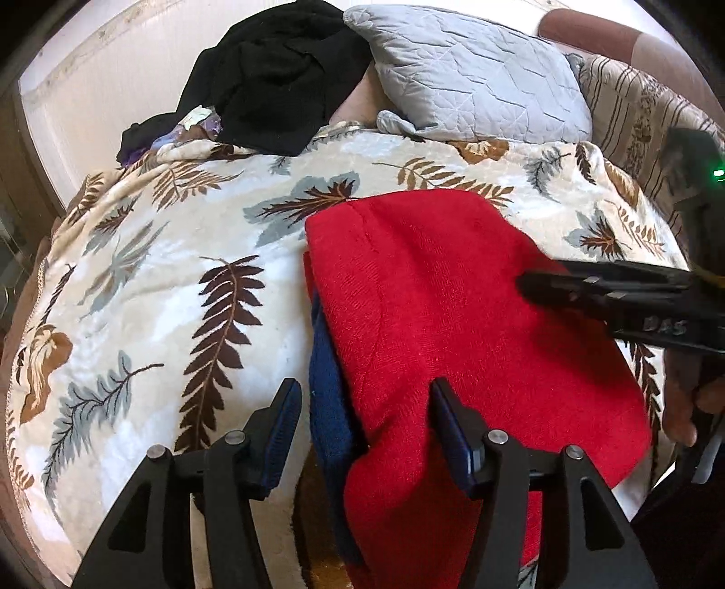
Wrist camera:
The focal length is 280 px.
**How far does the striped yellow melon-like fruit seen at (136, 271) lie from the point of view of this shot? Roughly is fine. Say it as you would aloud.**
not in this picture

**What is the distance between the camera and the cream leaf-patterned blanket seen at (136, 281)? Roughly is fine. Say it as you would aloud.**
twenty-one centimetres

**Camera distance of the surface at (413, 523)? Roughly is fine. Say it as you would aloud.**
seven centimetres

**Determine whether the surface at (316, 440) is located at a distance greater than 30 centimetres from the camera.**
no

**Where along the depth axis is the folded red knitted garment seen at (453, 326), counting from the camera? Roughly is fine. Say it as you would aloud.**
twelve centimetres

